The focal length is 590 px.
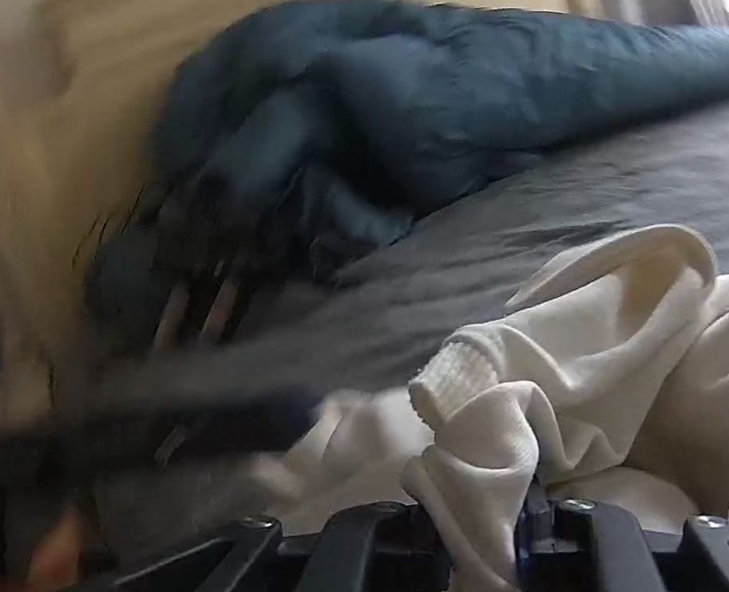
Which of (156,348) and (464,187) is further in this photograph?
(464,187)

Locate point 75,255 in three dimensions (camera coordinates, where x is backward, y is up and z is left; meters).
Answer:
(-1.098, 0.089, 0.585)

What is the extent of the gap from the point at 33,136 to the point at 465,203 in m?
0.86

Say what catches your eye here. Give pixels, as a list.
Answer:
- cream garment [667, 391]
- ribbed cuff [459, 379]

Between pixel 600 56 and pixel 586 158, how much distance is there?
249 millimetres

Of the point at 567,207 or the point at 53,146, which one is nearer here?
the point at 567,207

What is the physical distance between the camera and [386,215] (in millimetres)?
901

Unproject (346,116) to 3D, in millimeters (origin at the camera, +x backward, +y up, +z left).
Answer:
(-952, 295, 36)

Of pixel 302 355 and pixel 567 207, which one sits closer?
pixel 302 355

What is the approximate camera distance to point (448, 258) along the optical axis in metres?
0.70

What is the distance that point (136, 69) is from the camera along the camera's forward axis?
3.727 feet

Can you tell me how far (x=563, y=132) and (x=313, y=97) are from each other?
0.45 meters

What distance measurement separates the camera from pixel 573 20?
3.732 feet

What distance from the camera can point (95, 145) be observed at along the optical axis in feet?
3.64

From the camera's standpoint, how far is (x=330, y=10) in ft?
3.83

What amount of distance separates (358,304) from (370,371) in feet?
0.61

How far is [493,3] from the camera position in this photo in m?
1.60

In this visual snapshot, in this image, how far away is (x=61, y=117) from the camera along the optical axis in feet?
3.52
